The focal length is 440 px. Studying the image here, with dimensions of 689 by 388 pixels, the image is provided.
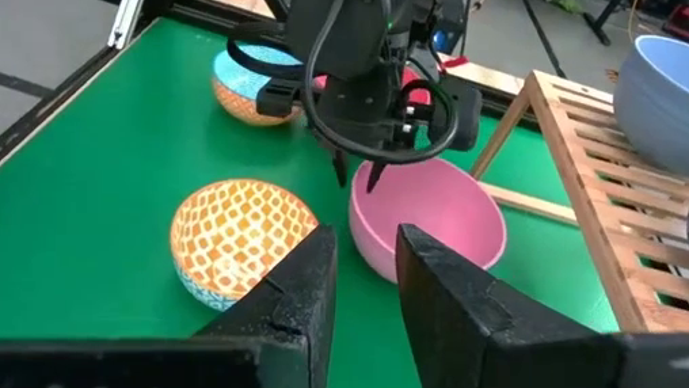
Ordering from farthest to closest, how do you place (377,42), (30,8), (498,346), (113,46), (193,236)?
(30,8)
(113,46)
(193,236)
(377,42)
(498,346)

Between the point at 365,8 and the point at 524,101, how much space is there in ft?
0.908

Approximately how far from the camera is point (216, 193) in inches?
14.19

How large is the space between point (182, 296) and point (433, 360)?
0.311 metres

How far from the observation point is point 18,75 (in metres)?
1.781

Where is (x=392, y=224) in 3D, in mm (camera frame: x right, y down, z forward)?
(50, 32, 465)

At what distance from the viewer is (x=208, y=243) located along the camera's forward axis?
1.055 ft

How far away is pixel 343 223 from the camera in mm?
458

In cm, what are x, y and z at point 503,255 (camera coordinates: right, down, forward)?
(17.5, 6.8, 49.0)

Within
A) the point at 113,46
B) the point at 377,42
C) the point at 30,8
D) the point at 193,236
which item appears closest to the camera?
the point at 377,42

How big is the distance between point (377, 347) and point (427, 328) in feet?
0.995

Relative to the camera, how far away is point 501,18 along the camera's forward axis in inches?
137.56

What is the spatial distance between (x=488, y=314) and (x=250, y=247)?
281mm

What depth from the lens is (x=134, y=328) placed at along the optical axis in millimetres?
326

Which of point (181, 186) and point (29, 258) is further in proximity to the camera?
point (181, 186)

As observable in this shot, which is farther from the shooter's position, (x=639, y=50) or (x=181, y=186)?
(x=181, y=186)

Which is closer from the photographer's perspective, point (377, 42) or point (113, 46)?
point (377, 42)

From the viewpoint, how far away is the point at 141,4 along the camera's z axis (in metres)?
0.596

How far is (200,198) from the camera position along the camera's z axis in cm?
35.4

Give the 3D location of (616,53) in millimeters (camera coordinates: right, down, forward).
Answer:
(2260, -1168, 3636)

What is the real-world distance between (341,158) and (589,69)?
11.200ft

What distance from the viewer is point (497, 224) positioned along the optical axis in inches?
16.63

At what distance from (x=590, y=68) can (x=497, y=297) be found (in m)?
3.729
